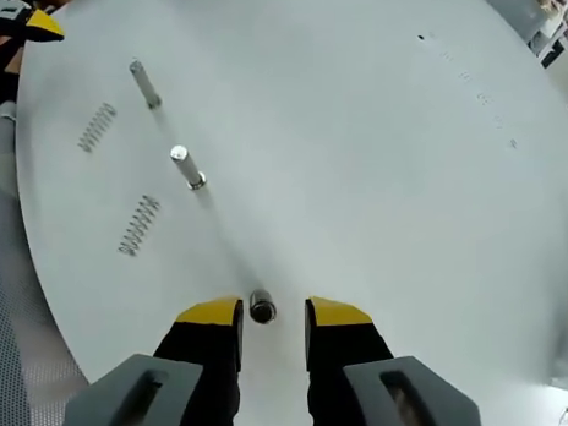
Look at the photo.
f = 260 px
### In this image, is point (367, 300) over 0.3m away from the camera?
no

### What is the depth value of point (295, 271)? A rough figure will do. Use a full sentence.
Looking through the camera, point (295, 271) is about 0.20m away.

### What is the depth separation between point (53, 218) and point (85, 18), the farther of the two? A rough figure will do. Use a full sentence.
Seen from the camera, point (85, 18) lies further off than point (53, 218) by about 0.06m.

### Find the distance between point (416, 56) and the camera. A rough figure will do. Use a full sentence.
The image puts point (416, 56) at a depth of 0.28m.

